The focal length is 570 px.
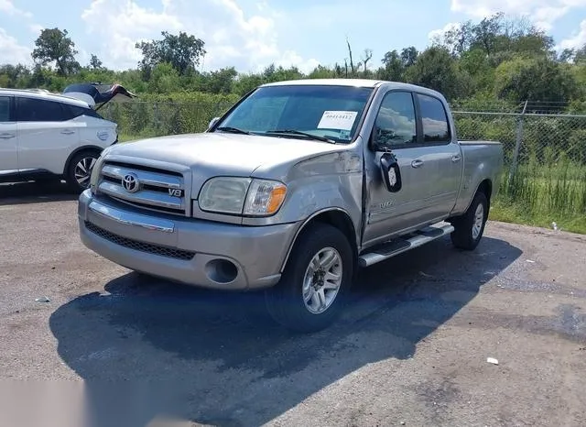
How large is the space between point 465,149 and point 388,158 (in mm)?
2113

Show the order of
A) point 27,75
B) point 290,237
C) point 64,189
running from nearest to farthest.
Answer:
point 290,237
point 64,189
point 27,75

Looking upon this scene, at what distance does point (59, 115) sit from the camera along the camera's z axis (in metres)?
9.45

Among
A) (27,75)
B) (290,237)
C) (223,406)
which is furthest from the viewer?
(27,75)

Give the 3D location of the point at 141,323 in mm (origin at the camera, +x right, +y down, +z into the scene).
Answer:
(-1172, 853, 4406)

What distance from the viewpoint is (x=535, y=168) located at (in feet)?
34.3

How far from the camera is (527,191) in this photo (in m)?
10.2

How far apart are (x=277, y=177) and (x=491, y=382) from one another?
2003 mm

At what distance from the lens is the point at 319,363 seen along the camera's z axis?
12.9 feet

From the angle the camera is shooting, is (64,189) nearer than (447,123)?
No

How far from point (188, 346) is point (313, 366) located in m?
0.91

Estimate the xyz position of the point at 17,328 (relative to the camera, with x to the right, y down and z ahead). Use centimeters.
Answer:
(-205, 86, 425)

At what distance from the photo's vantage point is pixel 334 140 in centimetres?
476

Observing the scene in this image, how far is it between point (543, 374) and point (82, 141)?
803 cm

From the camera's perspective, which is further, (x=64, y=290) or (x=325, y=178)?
(x=64, y=290)

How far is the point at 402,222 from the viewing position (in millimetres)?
5441

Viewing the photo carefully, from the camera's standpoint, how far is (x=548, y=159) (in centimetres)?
1079

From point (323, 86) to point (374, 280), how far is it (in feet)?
6.68

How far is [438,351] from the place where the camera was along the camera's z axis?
169 inches

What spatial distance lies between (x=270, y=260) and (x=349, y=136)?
1.47 metres

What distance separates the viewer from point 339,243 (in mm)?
4406

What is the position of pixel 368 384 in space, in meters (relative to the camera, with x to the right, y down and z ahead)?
(0.49, 1.11, 3.70)

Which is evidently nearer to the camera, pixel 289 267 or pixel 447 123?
pixel 289 267
